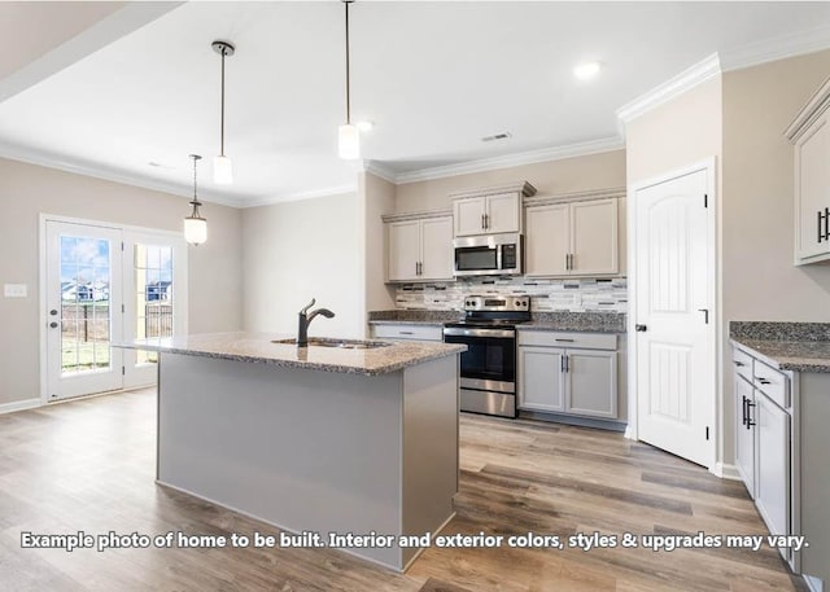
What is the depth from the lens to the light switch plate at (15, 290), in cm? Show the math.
Edge pixels: (3, 290), (27, 290)
Actual size across the view: about 24.1 cm
Size in the image = 27 - 3 = 24 px
Focal length: about 430 px
Distance = focal length * actual size / size in the image = 430 * 24.1 / 24 = 431.8 cm
